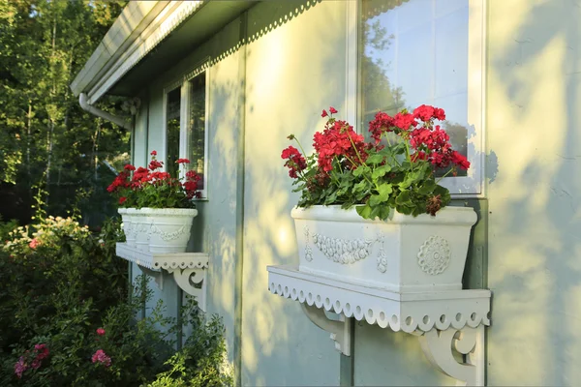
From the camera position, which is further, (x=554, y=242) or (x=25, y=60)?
(x=25, y=60)

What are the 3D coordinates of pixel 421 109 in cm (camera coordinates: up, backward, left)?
(26, -174, -41)

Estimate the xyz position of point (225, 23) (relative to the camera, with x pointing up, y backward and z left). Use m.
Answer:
(1.26, -4.10, 0.49)

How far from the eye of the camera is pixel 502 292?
5.74 feet

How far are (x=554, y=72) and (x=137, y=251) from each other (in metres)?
3.47

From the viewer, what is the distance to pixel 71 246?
25.9 ft

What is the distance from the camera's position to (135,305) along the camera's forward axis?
4.91 m

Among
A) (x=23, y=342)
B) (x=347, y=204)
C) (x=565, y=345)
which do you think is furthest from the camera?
(x=23, y=342)

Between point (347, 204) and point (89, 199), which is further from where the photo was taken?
point (89, 199)

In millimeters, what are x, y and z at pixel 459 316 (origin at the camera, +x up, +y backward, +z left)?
(-388, -1731, -531)

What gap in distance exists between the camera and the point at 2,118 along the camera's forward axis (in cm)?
617

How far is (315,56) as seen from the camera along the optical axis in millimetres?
2939

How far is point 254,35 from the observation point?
3689 mm

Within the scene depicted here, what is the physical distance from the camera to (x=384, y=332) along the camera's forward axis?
2309mm

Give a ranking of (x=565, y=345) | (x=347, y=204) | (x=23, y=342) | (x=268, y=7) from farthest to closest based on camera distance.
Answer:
(x=23, y=342)
(x=268, y=7)
(x=347, y=204)
(x=565, y=345)

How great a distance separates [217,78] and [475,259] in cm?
294

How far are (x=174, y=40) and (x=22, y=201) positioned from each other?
819cm

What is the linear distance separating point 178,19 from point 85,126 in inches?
384

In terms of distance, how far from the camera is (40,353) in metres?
4.22

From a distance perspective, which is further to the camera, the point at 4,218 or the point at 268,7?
the point at 4,218

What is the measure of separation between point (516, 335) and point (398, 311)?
15.7 inches

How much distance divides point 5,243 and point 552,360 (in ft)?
27.3

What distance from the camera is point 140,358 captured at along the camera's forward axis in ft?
14.2
